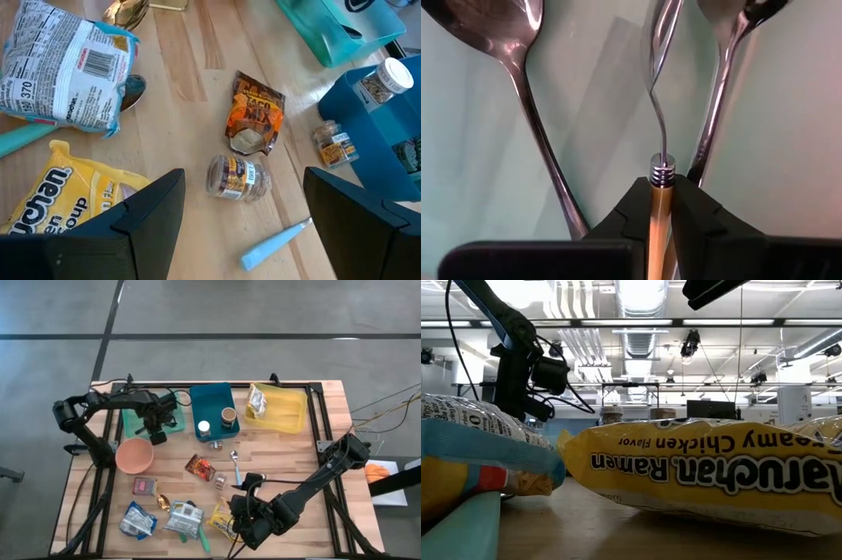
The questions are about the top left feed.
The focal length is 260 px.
(1) What's the end-effector-frame vertical offset between the gripper's line and the light blue utensil near (278, 243)? A rough figure will do. Use a full sentence.
Solution: Looking through the wrist camera, the vertical separation between the gripper's forward line and the light blue utensil near (278, 243) is 14 cm down.
(2) is it lined up with the orange taco mix packet near (250, 113) within 1.3 cm or not
Solution: no
(3) What's the depth to the light blue utensil near (278, 243)? A rough figure will do. Use a full sentence.
Solution: The light blue utensil near (278, 243) has a depth from the camera of 26 cm.
(4) For the TCP to reach the white noodle packet near (60, 66), what translation is needed in the TCP frame? A rough figure will do. Use a full sentence.
Solution: In the tool frame, the white noodle packet near (60, 66) is offset from the fingertips by 14 cm to the left, 4 cm up and 11 cm forward.
(5) whats the distance to the small jar near (237, 178) from the gripper fingers
A rough figure will do. Use a full sentence.
Solution: The small jar near (237, 178) sits 13 cm from the gripper's fingertips.
(6) To center the gripper on the light blue utensil near (278, 243), go left or right? Use a full sentence.
Solution: To line up with the light blue utensil near (278, 243), the gripper must shift right.
